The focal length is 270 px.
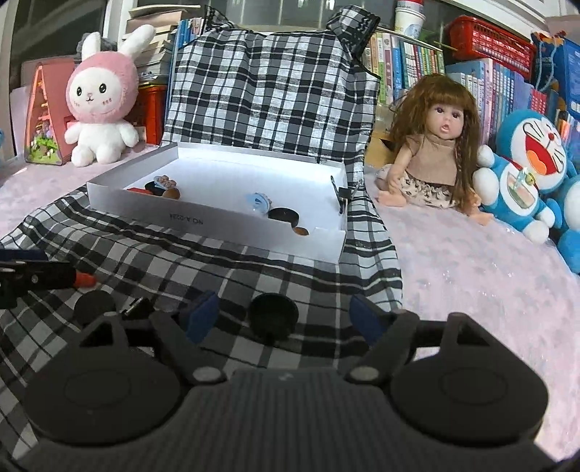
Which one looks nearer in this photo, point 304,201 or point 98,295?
point 98,295

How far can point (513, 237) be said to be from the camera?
13.33 inches

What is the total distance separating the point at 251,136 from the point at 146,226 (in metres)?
0.273

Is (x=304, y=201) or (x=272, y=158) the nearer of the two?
(x=304, y=201)

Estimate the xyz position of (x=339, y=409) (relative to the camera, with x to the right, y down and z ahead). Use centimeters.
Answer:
(1.0, 3.5, 4.5)

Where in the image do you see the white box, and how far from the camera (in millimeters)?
(218, 221), 244 millimeters

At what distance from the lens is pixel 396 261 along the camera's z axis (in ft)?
0.765

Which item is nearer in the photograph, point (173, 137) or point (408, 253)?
point (408, 253)

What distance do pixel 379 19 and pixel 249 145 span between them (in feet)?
1.105

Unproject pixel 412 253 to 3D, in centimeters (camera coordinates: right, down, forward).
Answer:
(14.1, 2.5, 27.9)

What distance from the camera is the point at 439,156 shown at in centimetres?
38.7

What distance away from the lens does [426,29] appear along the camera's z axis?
21.49 inches

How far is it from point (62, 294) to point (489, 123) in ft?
2.413

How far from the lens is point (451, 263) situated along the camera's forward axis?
0.874 ft

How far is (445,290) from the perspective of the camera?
0.744 feet

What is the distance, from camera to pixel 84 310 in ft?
0.482

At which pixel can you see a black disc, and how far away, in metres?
[274, 312], 0.179 metres

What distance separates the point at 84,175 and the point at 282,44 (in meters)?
0.434

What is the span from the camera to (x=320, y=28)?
628 mm
